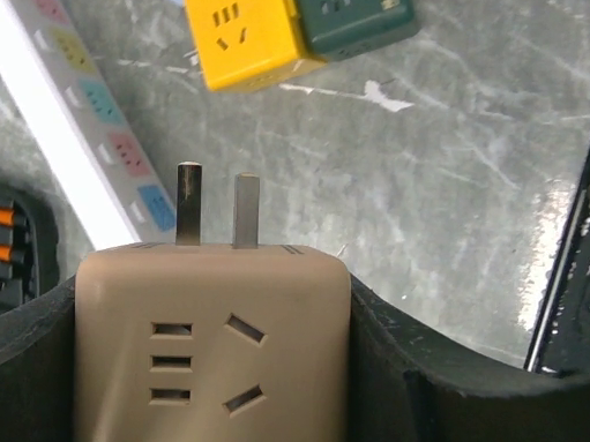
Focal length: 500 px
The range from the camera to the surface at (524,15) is 0.301 meters.
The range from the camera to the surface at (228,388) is 0.100 meters.
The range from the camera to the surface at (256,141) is 0.345 meters.
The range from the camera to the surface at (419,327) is 0.097 meters.
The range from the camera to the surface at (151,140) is 0.361 meters.
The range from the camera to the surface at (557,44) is 0.301 meters.
